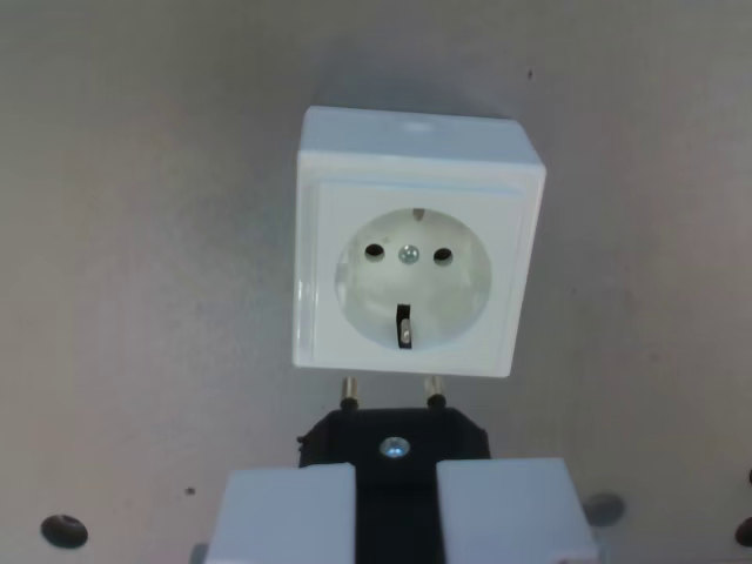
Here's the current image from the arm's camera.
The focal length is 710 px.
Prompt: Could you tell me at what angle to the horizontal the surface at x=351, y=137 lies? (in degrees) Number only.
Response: 88

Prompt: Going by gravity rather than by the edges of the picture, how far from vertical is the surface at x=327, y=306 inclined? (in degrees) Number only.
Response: 89

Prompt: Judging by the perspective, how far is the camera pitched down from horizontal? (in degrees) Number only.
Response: 65

